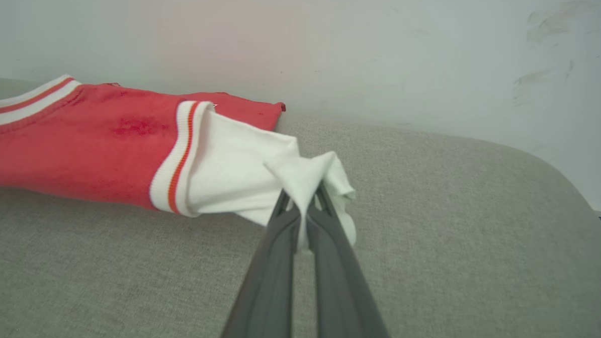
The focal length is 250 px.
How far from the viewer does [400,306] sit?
0.172 meters

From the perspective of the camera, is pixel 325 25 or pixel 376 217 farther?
pixel 325 25

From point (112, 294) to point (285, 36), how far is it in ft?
1.377

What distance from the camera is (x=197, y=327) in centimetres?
15.5

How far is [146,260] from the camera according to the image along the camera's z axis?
18.0 centimetres

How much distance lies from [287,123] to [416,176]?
0.165 m

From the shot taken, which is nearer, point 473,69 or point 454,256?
point 454,256

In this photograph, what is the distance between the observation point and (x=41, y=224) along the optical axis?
0.194m

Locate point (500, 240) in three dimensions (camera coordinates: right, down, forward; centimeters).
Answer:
(17.9, 6.4, 21.4)

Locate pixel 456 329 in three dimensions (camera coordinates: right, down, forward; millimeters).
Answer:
(107, 110, 165)

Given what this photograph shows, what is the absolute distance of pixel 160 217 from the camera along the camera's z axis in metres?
0.205

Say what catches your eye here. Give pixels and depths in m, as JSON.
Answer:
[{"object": "pale wall", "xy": [382, 51], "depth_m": 0.413}]

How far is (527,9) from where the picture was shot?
13.16 inches

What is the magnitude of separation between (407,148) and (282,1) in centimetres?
30.2

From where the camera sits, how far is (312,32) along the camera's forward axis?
0.410m

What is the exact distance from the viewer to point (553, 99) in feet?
1.373

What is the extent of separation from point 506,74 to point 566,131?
0.200 m

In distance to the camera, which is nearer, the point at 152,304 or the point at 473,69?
the point at 152,304
